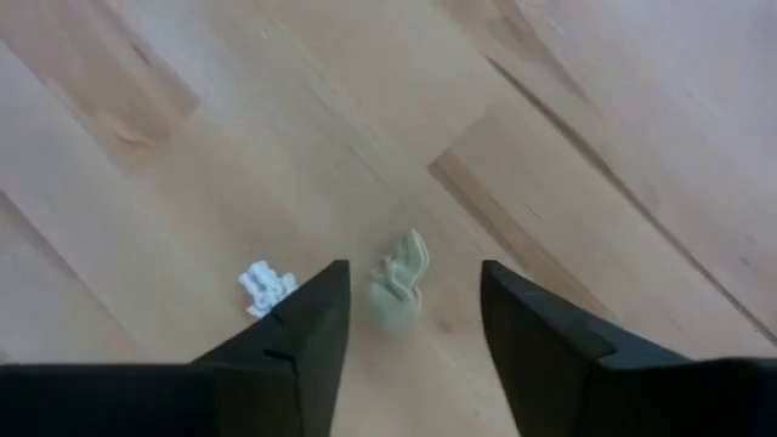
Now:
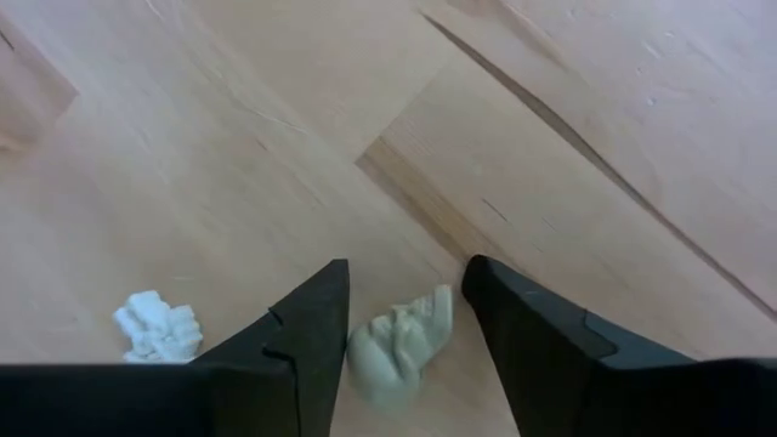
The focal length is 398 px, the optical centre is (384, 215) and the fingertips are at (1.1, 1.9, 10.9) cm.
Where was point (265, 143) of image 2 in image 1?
[354, 148]
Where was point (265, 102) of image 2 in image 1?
[356, 117]
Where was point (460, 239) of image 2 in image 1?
[504, 231]
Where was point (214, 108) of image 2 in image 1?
[314, 119]
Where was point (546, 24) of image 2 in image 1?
[580, 71]
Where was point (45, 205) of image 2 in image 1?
[176, 190]
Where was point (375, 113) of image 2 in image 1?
[443, 131]
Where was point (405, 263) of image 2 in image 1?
[460, 244]
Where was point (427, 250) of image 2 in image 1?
[478, 236]
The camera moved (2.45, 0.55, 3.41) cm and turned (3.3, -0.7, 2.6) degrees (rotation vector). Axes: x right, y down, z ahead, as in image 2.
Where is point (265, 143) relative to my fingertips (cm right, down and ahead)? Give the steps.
In image 1: (354, 148)
Lens distortion: small
With the camera's turn undone = (354, 148) rotated by (-3.3, 0.7, -2.6) degrees = (357, 173)
Parallax in x = 357 − 265 = 92 px
Pixels from centre = 357 − 384 = -27 px
Depth = (focal length × move right − pixels from centre × move ahead) / parallax = (398 × 2.45 − (-27) × 3.41) / 92 = (975.1 − (-92.07)) / 92 = 1067.17 / 92 = 11.6 cm
Right of the camera = (x − centre x) × depth / focal length = (265 − 384) × 11.6 / 398 = -3.5 cm
Down from the camera = (y − centre y) × depth / focal length = (143 − 215) × 11.6 / 398 = -2.1 cm
From the fingertips = (right, down, depth) − fingertips = (-3.5, -2.1, 11.6) − (1.1, 1.9, 10.9) = (-4.6, -4.0, 0.7) cm
Between the fingers? no
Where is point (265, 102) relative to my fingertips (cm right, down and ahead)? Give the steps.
In image 1: (356, 117)
Lens distortion: small
With the camera's turn undone = (356, 117) rotated by (-3.3, 0.7, -2.6) degrees = (357, 142)
Parallax in x = 357 − 265 = 92 px
Pixels from centre = 357 − 384 = -27 px
Depth = (focal length × move right − pixels from centre × move ahead) / parallax = (398 × 2.45 − (-27) × 3.41) / 92 = (975.1 − (-92.07)) / 92 = 1067.17 / 92 = 11.6 cm
Right of the camera = (x − centre x) × depth / focal length = (265 − 384) × 11.6 / 398 = -3.5 cm
Down from the camera = (y − centre y) × depth / focal length = (102 − 215) × 11.6 / 398 = -3.3 cm
From the fingertips = (right, down, depth) − fingertips = (-3.5, -3.3, 11.6) − (1.1, 1.9, 10.9) = (-4.6, -5.2, 0.7) cm
Between the fingers? no
